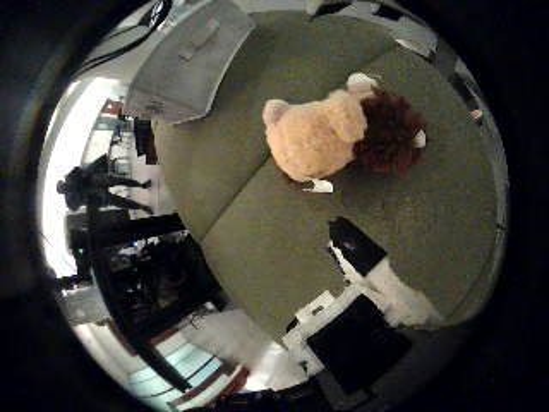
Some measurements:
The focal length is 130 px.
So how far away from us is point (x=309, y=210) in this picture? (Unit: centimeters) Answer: 16.7 centimeters
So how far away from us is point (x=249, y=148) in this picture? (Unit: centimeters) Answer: 19.6 centimeters
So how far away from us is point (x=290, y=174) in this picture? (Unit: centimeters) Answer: 12.0 centimeters
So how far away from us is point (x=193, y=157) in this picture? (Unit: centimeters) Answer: 25.5 centimeters
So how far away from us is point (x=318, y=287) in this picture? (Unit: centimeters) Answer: 16.7 centimeters
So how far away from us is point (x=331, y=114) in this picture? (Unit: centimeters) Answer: 6.5 centimeters
